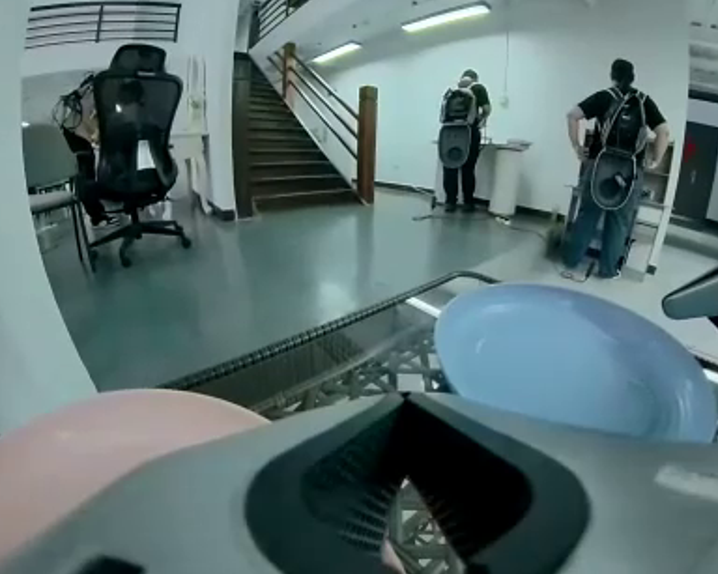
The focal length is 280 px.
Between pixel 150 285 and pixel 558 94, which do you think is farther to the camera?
pixel 558 94

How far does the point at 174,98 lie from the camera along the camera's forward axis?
127.8 cm

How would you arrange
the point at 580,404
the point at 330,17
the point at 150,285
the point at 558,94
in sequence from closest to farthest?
the point at 580,404 → the point at 150,285 → the point at 558,94 → the point at 330,17

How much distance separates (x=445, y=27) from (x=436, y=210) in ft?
8.567

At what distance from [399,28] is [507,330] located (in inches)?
189.58

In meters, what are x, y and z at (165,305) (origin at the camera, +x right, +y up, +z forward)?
(-0.800, -0.089, 1.079)

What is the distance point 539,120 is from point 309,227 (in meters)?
2.705

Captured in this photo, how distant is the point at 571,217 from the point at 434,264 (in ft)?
5.935

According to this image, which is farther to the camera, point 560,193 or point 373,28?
point 373,28

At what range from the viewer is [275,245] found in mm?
1773

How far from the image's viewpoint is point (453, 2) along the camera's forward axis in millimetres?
2225

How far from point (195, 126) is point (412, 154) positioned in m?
2.779

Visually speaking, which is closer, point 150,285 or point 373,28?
point 150,285

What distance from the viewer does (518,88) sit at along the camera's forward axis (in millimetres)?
2398

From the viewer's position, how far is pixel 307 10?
293.3 centimetres

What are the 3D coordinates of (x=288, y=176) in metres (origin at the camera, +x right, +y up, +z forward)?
(-0.761, 1.152, 2.835)

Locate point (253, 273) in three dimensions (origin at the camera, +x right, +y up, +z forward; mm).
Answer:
(-540, 61, 1419)

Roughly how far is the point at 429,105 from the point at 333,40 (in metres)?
2.088

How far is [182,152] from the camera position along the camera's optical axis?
2.171 meters

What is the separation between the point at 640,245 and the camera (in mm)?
1800

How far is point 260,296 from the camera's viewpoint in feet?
4.025

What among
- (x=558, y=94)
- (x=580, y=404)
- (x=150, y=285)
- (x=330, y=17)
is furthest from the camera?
(x=330, y=17)

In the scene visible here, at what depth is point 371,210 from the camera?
2.697 m
